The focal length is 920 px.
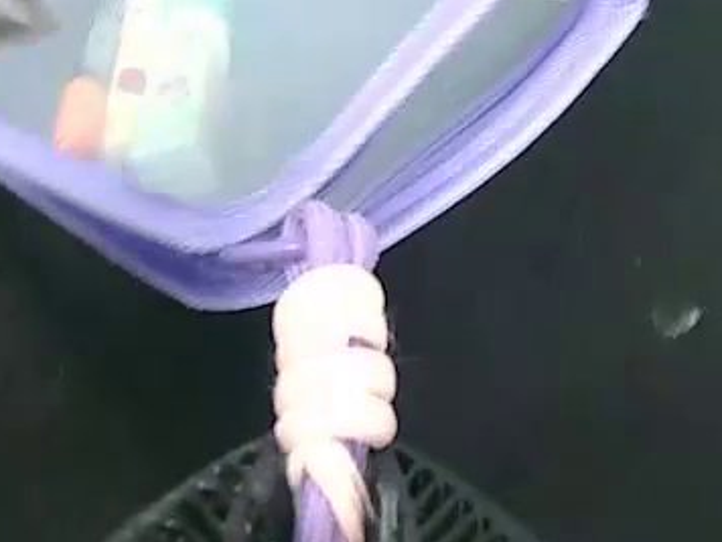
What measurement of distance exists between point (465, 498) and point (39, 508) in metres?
0.229

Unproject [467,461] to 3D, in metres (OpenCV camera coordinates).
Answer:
(0.040, 0.072, 0.343)

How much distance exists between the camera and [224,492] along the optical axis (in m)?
0.116

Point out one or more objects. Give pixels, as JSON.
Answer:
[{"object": "translucent pouch", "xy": [359, 39]}]

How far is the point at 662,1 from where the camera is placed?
395 mm

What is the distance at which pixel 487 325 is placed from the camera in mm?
354

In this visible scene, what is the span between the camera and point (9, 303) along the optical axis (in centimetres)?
31.1

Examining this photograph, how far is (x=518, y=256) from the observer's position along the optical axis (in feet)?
1.186

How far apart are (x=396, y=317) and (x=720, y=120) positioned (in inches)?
6.70

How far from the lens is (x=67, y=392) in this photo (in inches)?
12.25

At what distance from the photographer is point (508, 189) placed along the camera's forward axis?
0.365 m

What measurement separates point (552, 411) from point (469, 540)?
0.847ft

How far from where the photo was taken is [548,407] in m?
0.355

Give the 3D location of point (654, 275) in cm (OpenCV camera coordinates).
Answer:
(12.0, 0.2, 37.6)

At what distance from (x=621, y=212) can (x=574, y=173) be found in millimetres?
25
